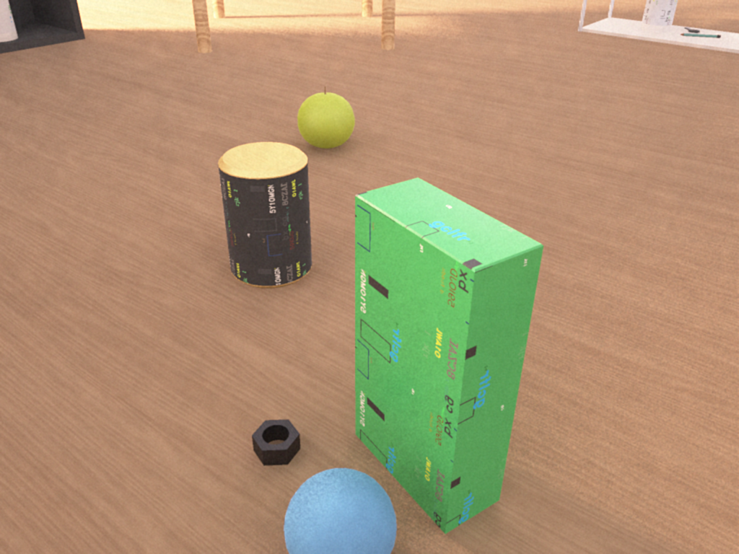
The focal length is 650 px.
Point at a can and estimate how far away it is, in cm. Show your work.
Location: (266, 213)
Edge pixels: (260, 142), (276, 287)
Size in pixels = √((276 − 260)² + (287 − 142)²) = 146 px
Real size ≈ 12.6 cm
Distance = focal length × real size ÷ size in pixels = 650 × 12.6 ÷ 146 = 56.1 cm
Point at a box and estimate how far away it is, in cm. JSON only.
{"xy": [439, 343], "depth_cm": 30.4}
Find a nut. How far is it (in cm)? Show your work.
Location: (279, 450)
Edge pixels: (253, 443), (299, 441)
Size in pixels = √((299 − 253)² + (443 − 441)²) = 46 px
Real size ≈ 2.8 cm
Distance = focal length × real size ÷ size in pixels = 650 × 2.8 ÷ 46 = 39.6 cm
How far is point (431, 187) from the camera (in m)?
0.338
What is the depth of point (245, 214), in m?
0.527
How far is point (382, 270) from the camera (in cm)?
32.8
